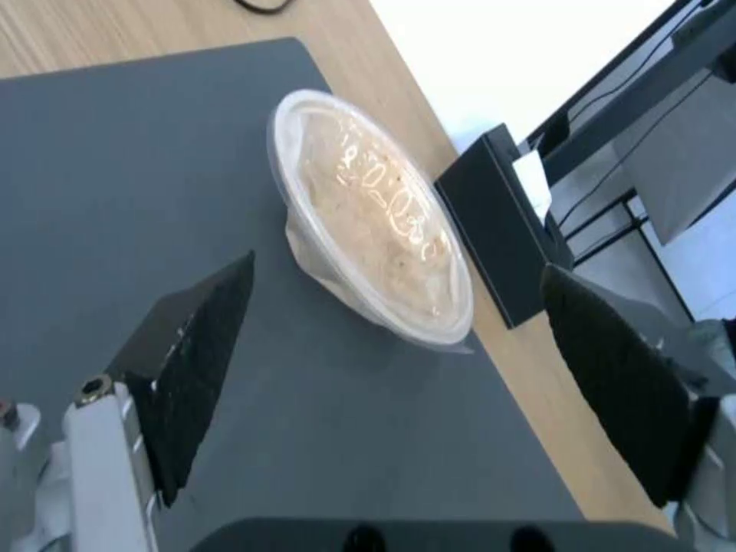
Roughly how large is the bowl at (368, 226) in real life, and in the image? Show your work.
Actual size ≈ 14.7 cm
Edge pixels: (297, 264), (434, 192)
Size in pixels = √((434 - 297)² + (264 - 192)²) = 155 px
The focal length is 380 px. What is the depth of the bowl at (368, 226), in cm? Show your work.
Depth = focal length × actual size / size in pixels = 380 × 14.7 / 155 = 36.0 cm
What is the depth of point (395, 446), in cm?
31.8
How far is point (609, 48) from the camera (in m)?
0.547
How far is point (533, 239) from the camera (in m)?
0.496
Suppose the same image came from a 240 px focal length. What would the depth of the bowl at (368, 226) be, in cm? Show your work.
Depth = focal length × actual size / size in pixels = 240 × 14.7 / 155 = 22.8 cm
